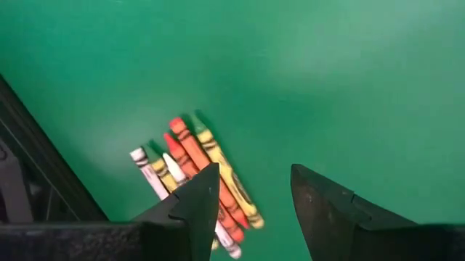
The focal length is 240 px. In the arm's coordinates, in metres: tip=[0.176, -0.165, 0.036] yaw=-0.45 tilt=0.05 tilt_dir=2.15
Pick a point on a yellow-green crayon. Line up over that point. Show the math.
Yellow-green crayon: at (211, 146)
Spot straight below the gripper: (253, 140)
Offset right in the picture ~ -0.027 m
Offset up in the picture ~ -0.002 m
Picture right, in the arm's axes = (cos(yaw), sin(yaw)) = (cos(-0.45), sin(-0.45)) = (0.900, -0.435)
Picture up, in the arm's axes = (-sin(yaw), cos(yaw)) = (0.435, 0.900)
Move = offset right * picture right + offset up * picture up = -0.027 * (0.900, -0.435) + (-0.002) * (0.435, 0.900) = (-0.025, 0.010) m
New position = tip + move = (0.176, -0.165) + (-0.025, 0.010) = (0.151, -0.155) m
Distance to move = sqrt((-0.025)**2 + 0.010**2) = 0.027 m
Lined up before the move (within 0.02 m)? 0.027 >= 0.02, so no
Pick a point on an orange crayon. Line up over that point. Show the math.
Orange crayon: at (200, 159)
Spot straight below the gripper: (253, 140)
Offset right in the picture ~ -0.034 m
Offset up in the picture ~ -0.011 m
Picture right, in the arm's axes = (cos(yaw), sin(yaw)) = (cos(-0.45), sin(-0.45)) = (0.900, -0.435)
Picture up, in the arm's axes = (-sin(yaw), cos(yaw)) = (0.435, 0.900)
Move = offset right * picture right + offset up * picture up = -0.034 * (0.900, -0.435) + (-0.011) * (0.435, 0.900) = (-0.035, 0.005) m
New position = tip + move = (0.176, -0.165) + (-0.035, 0.005) = (0.141, -0.160) m
Distance to move = sqrt((-0.035)**2 + 0.005**2) = 0.035 m
Lined up before the move (within 0.02 m)? 0.035 >= 0.02, so no
